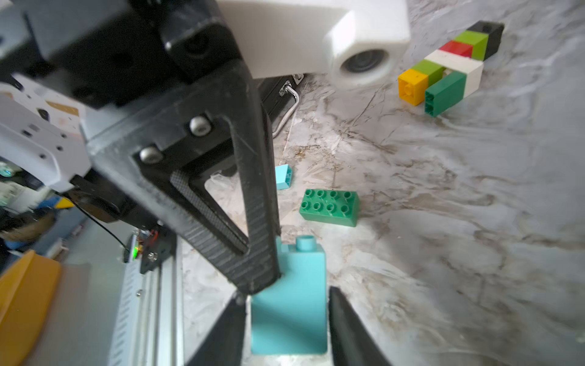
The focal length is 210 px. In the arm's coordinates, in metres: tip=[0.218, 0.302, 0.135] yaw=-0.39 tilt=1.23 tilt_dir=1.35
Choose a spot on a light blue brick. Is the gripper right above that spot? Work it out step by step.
Light blue brick: pixel (289, 308)
Spot straight below the gripper: (289, 299)
Error right in the image ≈ 0.005 m
Error up in the image ≈ -0.005 m
Image right, in the arm's axes = (cos(yaw), sin(yaw)) = (cos(-0.39), sin(-0.39)) = (0.925, -0.380)
Image up, in the arm's axes = (-sin(yaw), cos(yaw)) = (0.380, 0.925)
Move = error right × image right + error up × image up = 0.005 × (0.925, -0.380) + (-0.005) × (0.380, 0.925) = (0.003, -0.007) m
New position = tip + move = (0.218, 0.302) + (0.003, -0.007) = (0.221, 0.295) m
Distance to move = √(0.003² + (-0.007)²) = 0.008 m
Lined up (within 0.02 m)? 0.008 < 0.02, so yes
